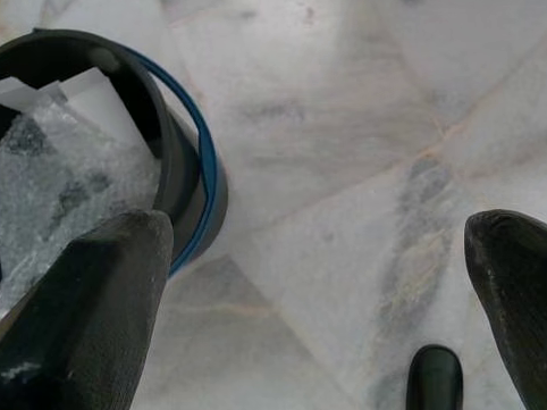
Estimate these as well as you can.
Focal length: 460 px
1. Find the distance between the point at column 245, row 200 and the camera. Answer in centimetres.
66 cm
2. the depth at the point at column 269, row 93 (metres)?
0.68 m
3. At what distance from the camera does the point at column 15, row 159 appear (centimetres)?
47 cm
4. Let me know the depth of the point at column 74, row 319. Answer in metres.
0.06 m
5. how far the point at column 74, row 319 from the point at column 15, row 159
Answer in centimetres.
48 cm
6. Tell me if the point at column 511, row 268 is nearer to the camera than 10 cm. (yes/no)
yes
